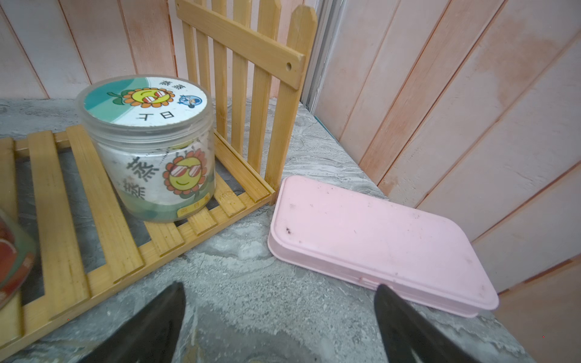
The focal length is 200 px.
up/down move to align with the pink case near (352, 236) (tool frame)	Down by 42 mm
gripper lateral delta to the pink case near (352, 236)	Right by 67 mm
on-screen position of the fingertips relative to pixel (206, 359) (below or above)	Above
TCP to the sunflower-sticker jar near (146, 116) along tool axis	69 mm
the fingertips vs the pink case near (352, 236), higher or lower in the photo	Lower
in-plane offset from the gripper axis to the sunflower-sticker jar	Left by 85 mm; up by 63 mm
